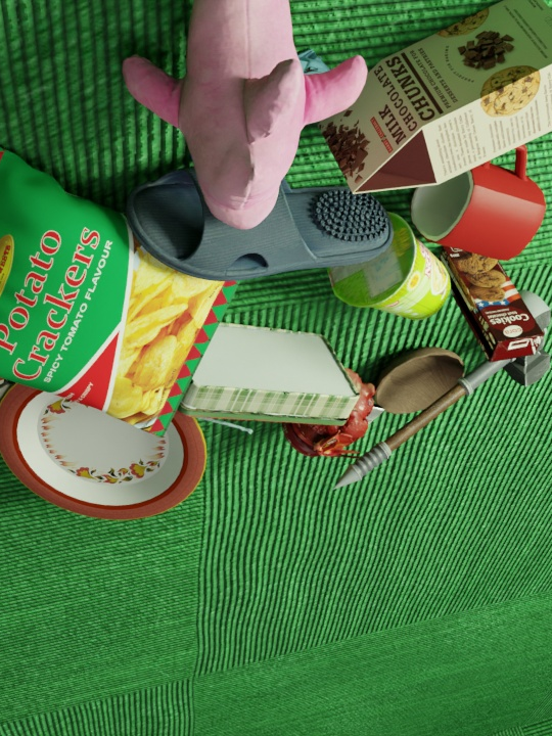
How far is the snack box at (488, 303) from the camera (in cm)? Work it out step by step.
Edge pixels: (447, 246), (509, 359)
Actual size ≈ 13.5 cm
Size in the image = √((509 − 447)² + (359 − 246)²) = 129 px
Focal length ≈ 940 px
Distance from the camera = focal length × actual size ÷ size in the image = 940 × 13.5 ÷ 129 = 98.4 cm
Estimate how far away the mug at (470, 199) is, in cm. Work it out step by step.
Edge pixels: (425, 238), (542, 191)
Actual size ≈ 12.1 cm
Size in the image = √((542 − 425)² + (238 − 191)²) = 126 px
Distance from the camera = focal length × actual size ÷ size in the image = 940 × 12.1 ÷ 126 = 90.3 cm
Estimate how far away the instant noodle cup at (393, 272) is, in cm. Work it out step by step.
Edge pixels: (329, 270), (449, 294)
Actual size ≈ 12.5 cm
Size in the image = √((449 − 329)² + (294 − 270)²) = 122 px
Distance from the camera = focal length × actual size ÷ size in the image = 940 × 12.5 ÷ 122 = 96.3 cm
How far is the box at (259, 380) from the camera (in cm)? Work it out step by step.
Edge pixels: (188, 388), (358, 398)
Actual size ≈ 18.1 cm
Size in the image = √((358 − 188)² + (398 − 388)²) = 170 px
Distance from the camera = focal length × actual size ÷ size in the image = 940 × 18.1 ÷ 170 = 100.1 cm
